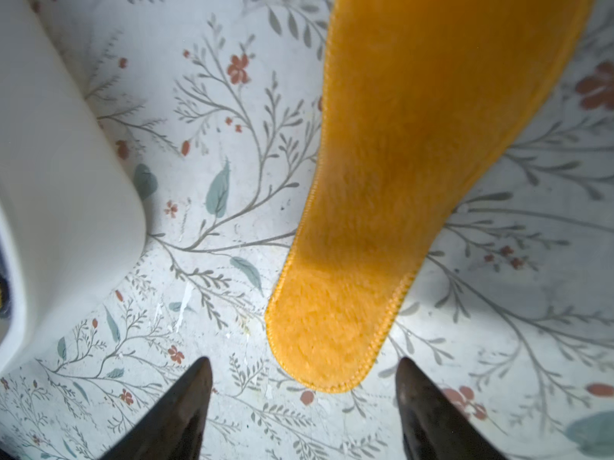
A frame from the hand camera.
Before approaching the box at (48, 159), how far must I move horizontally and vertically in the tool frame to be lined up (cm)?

Left by 12cm and up by 6cm.

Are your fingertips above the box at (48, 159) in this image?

No.

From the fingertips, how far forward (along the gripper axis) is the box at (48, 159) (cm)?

Around 5cm.

